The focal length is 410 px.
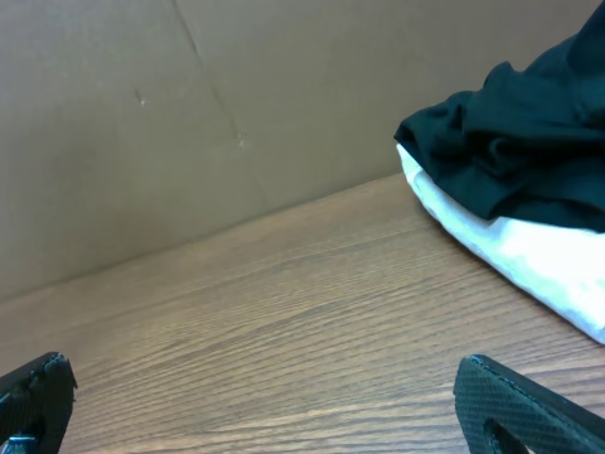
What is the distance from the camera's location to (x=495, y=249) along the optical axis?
347 millimetres

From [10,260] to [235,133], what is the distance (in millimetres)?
489

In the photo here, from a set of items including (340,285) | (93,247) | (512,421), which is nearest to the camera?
(512,421)

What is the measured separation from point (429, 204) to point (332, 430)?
23.8 centimetres

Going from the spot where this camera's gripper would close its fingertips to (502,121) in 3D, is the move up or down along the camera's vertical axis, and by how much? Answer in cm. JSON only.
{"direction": "up", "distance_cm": 11.1}

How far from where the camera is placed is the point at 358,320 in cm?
37.6

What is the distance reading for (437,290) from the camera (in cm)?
37.6

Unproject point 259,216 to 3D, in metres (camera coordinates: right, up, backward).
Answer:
(-0.071, 0.017, -0.656)

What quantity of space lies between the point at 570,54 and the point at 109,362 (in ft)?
1.713

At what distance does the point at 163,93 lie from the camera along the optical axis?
546mm

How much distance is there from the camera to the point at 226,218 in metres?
0.655

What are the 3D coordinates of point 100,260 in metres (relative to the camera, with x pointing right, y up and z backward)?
(-0.360, -0.060, -0.695)

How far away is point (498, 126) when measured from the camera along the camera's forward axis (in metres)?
0.310

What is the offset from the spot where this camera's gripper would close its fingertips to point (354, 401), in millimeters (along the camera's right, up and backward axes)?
(47, -94, -209)

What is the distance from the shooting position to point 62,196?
62.4cm

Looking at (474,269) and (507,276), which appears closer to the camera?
(507,276)

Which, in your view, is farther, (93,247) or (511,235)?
(93,247)

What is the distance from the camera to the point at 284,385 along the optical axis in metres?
0.339

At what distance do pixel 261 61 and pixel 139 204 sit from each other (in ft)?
0.973

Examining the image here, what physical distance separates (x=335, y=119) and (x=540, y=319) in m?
0.365

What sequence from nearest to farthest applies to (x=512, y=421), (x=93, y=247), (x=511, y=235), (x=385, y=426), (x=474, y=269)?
(x=512, y=421), (x=385, y=426), (x=511, y=235), (x=474, y=269), (x=93, y=247)

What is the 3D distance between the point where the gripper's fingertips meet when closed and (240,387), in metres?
0.282

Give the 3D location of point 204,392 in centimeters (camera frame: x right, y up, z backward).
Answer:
(-8.8, -14.9, -35.9)

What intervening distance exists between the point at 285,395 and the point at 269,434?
34 mm

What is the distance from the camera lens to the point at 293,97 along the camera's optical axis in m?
0.558

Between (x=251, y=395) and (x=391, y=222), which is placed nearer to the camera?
(x=251, y=395)

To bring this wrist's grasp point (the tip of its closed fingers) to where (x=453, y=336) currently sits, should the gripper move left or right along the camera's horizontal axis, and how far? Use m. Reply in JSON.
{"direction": "right", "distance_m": 0.125}
